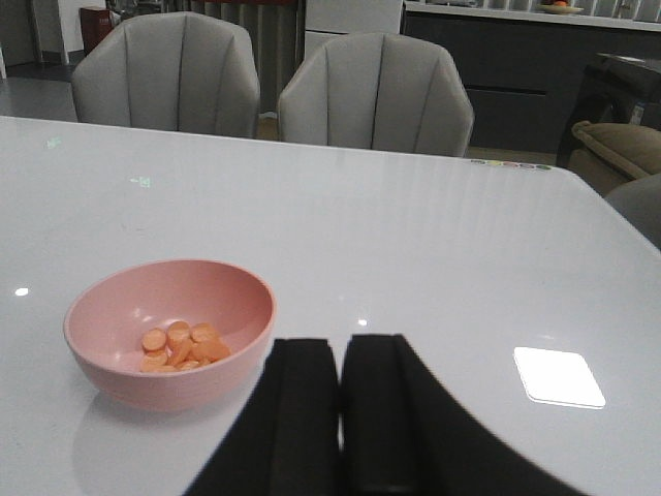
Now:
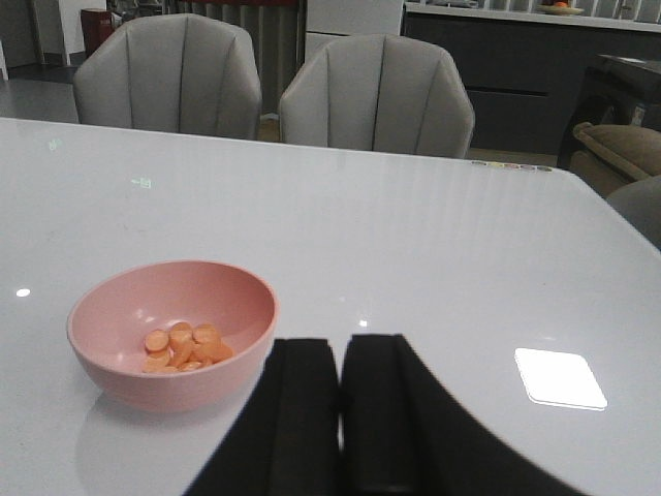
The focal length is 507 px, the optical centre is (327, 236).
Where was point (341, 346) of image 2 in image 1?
[341, 346]
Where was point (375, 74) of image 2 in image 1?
[374, 73]
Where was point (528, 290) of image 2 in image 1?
[527, 289]
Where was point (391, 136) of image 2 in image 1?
[391, 135]
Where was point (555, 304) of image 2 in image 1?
[554, 303]
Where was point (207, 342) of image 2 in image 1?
[204, 341]
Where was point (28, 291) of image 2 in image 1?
[26, 291]
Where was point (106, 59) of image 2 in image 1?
[105, 57]
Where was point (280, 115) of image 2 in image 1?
[279, 113]
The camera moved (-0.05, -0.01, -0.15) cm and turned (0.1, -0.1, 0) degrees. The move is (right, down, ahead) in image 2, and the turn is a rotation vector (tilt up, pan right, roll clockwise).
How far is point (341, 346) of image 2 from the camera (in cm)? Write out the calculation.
In image 1: (341, 346)
Lens distortion: small
Corrected for the turn = (341, 346) rotated by (-0.1, 0.1, 0) degrees = (342, 347)
Parallax in x = 342 − 341 = 1 px, too small to triangulate
Depth ≈ 41.5 cm
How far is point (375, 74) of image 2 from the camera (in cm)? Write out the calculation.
In image 1: (374, 73)
Lens distortion: small
Corrected for the turn = (374, 73) rotated by (-0.1, 0.1, 0) degrees = (375, 74)
Parallax in x = 375 − 375 = 0 px, too small to triangulate
Depth ≈ 133.3 cm
